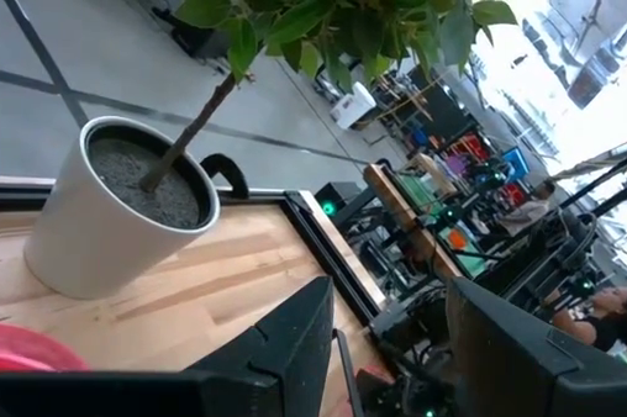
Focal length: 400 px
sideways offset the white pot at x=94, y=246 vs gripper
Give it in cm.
left 23.3 centimetres
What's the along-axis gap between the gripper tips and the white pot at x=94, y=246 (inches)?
8.2 inches
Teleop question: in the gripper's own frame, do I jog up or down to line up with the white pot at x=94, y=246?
down
